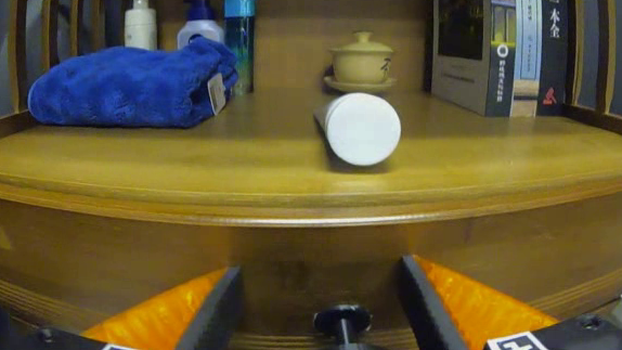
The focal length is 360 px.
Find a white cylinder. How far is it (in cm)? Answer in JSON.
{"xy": [361, 128], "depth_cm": 18.2}
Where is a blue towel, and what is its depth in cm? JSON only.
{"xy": [131, 87], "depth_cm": 27.3}
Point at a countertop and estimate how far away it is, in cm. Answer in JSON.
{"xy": [261, 163], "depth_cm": 20.0}
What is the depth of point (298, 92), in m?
0.49
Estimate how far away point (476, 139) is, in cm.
24.8
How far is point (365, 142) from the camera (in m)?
0.18
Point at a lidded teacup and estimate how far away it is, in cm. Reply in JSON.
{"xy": [361, 60], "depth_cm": 43.3}
